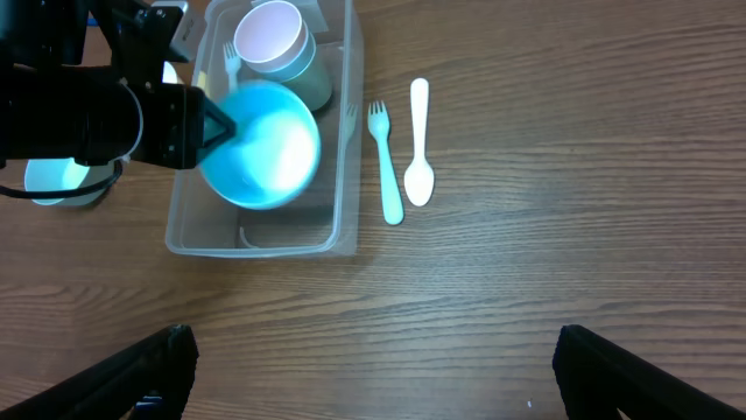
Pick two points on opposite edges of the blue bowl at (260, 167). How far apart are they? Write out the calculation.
True size ≈ 12.7 cm
Edge pixels: (246, 208), (284, 86)
Size in the image = √((284 - 246)² + (208 - 86)²) = 128 px
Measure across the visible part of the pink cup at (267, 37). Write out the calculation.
True size ≈ 7.5 cm
Edge pixels: (238, 53), (303, 20)
Size in the image = √((303 - 238)² + (53 - 20)²) = 73 px
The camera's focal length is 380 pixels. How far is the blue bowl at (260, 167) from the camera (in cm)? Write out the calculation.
Depth = focal length · true size / size in the image = 380 · 12.7 / 128 = 37.7 cm
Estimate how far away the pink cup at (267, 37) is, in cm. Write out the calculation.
Depth = focal length · true size / size in the image = 380 · 7.5 / 73 = 39.0 cm
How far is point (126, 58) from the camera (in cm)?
28.1
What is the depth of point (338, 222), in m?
0.34
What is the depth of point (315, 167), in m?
0.37
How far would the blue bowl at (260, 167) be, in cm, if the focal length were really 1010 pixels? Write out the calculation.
Depth = focal length · true size / size in the image = 1010 · 12.7 / 128 = 100.2 cm
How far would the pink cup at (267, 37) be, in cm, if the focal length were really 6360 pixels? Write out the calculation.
Depth = focal length · true size / size in the image = 6360 · 7.5 / 73 = 653.4 cm
